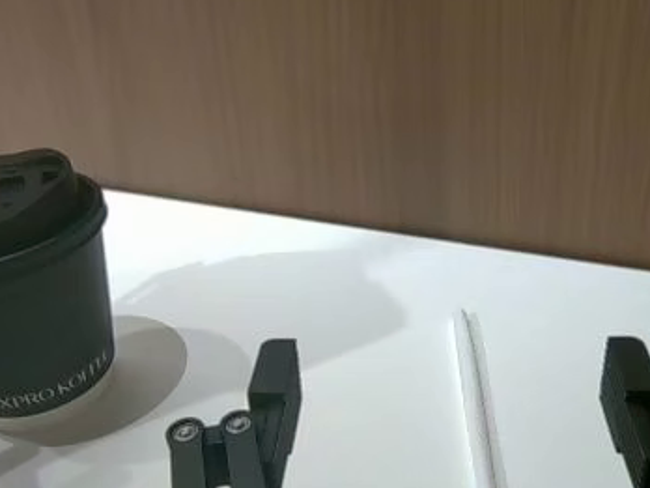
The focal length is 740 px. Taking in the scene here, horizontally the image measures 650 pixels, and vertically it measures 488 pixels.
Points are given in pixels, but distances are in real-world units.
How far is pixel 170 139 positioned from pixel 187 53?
2.65 inches

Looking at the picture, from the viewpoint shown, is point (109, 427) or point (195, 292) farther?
point (195, 292)

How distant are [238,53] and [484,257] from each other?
19.7cm

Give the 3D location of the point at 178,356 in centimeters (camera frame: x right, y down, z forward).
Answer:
(-7.2, 5.6, 38.1)

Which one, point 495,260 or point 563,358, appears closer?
point 563,358

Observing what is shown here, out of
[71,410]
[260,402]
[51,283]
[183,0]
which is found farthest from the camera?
[183,0]

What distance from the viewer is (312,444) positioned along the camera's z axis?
12.67 inches

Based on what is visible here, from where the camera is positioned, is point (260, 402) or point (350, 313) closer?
point (260, 402)

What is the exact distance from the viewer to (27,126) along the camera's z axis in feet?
1.86

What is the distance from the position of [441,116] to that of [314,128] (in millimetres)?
84

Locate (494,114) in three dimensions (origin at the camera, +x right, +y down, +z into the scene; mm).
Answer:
(96, -74, 408)

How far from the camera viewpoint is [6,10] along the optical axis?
0.52 meters

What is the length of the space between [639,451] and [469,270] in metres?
0.28

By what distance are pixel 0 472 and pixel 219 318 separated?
12.5 cm

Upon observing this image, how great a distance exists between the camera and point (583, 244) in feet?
1.39

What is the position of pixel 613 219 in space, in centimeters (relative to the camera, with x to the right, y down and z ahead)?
(16.7, -1.4, 40.9)

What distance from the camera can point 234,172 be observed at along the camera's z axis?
507 millimetres

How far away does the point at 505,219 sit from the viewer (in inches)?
17.27

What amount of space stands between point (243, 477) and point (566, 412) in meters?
0.22

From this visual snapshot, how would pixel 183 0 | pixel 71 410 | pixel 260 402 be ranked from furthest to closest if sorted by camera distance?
1. pixel 183 0
2. pixel 71 410
3. pixel 260 402

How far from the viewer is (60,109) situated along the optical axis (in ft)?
1.79

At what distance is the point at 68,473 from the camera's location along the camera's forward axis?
320 mm

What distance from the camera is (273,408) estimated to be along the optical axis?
160 mm
